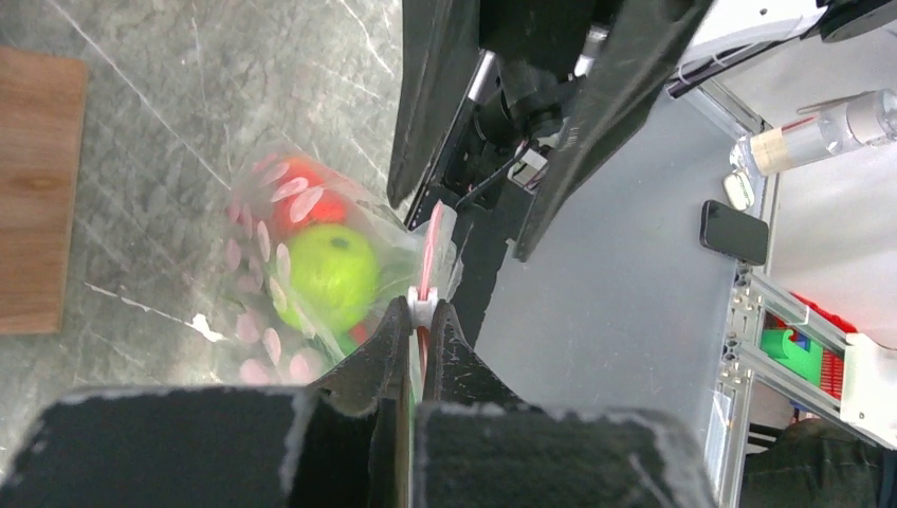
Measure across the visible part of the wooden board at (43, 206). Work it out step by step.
True span ~ 22.1 cm
Endpoints: (43, 55), (43, 331)
Apparent span = 331 - 55 = 276 px
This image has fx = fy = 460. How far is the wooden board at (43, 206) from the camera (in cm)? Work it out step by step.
Distance = focal length * true span / apparent span = 460 * 22.1 / 276 = 36.8 cm
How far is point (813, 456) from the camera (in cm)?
83.8
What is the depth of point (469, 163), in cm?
51.4
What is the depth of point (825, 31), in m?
0.377
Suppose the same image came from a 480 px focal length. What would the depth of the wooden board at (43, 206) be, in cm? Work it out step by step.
Distance = focal length * true span / apparent span = 480 * 22.1 / 276 = 38.4 cm
